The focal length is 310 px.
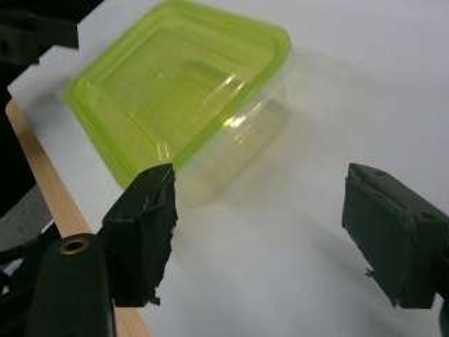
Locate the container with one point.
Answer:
[178, 83]

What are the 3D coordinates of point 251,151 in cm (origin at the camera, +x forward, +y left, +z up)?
(19.3, -1.7, 1.1)

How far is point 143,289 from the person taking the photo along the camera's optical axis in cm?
7.0

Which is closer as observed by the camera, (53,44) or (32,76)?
(53,44)

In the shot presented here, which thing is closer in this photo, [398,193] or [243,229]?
[398,193]

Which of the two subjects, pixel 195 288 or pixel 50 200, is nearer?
pixel 195 288

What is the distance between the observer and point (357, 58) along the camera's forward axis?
193 millimetres

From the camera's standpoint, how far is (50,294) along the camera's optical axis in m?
0.057

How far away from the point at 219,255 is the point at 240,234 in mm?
16

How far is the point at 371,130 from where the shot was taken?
16.4cm

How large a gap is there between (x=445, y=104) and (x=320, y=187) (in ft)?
0.250

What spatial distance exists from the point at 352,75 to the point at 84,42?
0.350m

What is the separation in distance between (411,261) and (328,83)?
152 mm

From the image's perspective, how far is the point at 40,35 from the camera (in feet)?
0.930

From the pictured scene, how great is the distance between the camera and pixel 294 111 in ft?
0.636

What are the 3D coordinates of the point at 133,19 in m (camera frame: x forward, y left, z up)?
(0.369, 0.109, 0.180)

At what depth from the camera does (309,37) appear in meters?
0.222

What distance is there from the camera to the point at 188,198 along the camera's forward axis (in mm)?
196
